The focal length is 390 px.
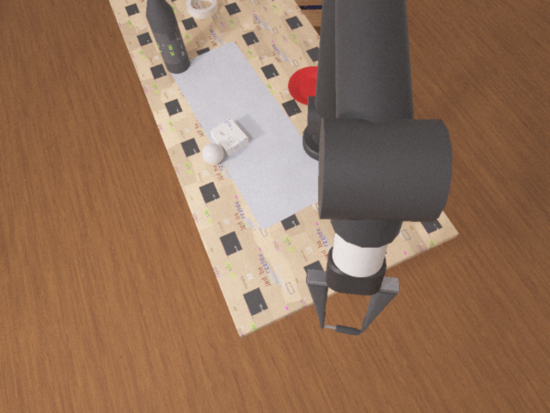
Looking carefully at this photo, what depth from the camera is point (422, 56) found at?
7.867 ft

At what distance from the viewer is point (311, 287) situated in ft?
1.587

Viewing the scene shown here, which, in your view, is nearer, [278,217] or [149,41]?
[278,217]

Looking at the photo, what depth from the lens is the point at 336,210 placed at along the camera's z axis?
1.101 ft

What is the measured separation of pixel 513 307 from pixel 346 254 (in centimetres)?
171.7

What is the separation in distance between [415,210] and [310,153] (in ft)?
2.336

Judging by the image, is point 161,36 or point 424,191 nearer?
point 424,191

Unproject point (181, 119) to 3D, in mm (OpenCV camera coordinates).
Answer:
(-271, -254, 1122)

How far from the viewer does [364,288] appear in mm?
450

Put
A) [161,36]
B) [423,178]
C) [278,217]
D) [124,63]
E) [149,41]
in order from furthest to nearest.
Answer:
[124,63]
[149,41]
[161,36]
[278,217]
[423,178]

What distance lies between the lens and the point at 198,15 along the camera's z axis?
1.284 m

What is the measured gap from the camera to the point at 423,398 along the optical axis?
1.608 meters

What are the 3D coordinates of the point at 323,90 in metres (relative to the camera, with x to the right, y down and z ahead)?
(0.104, -0.247, 0.825)

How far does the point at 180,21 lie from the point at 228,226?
76.8 centimetres

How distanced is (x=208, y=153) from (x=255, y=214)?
0.203m

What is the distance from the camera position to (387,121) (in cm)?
33.3

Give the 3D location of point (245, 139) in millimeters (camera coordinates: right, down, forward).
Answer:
(-81, -181, 1050)

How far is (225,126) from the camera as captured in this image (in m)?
1.068

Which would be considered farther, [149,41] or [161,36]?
[149,41]

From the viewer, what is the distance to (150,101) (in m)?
1.154

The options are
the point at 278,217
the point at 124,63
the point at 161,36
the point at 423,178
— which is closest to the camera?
the point at 423,178

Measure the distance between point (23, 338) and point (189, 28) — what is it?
1.570 m

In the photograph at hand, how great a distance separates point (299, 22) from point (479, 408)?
164.9cm
